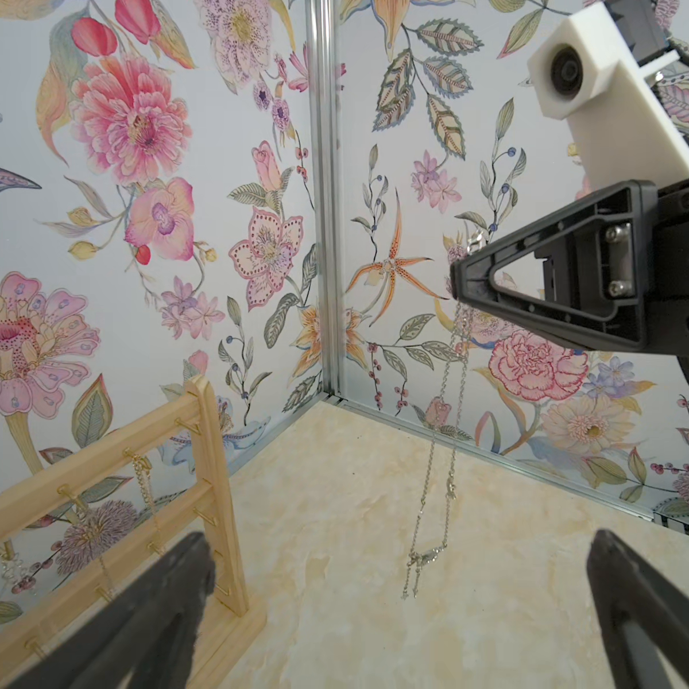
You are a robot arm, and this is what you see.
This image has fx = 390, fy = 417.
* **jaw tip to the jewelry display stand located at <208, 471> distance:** 323 mm
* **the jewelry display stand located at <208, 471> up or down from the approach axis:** down
